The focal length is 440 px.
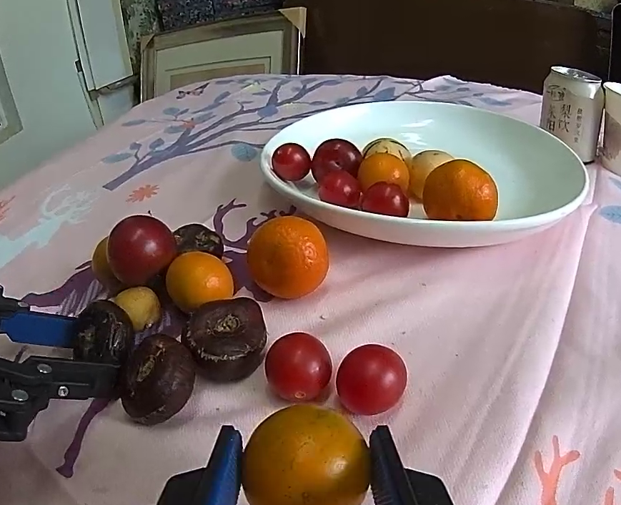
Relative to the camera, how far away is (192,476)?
0.086 meters

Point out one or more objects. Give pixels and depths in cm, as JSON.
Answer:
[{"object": "orange", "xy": [305, 471], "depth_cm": 9.7}]

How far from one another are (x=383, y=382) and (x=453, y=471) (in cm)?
4.6

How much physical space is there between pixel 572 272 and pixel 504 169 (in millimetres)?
141

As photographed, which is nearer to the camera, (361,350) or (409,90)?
(361,350)

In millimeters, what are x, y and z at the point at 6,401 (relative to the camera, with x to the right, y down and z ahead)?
(-110, 48, 124)

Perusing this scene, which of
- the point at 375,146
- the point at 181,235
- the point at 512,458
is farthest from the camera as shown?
the point at 375,146

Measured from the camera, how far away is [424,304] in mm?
231

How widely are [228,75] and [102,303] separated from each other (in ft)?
4.232

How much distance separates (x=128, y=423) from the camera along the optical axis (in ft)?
0.600

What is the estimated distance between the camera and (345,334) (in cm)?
22.0

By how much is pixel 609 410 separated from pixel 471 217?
134 millimetres

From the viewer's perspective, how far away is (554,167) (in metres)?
0.321

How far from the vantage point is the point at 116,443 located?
174mm

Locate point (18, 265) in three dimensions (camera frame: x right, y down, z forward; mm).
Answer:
(-252, 1, 323)

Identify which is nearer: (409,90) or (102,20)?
(409,90)

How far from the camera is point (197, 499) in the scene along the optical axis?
7.8cm

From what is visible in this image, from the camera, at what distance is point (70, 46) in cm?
124.2
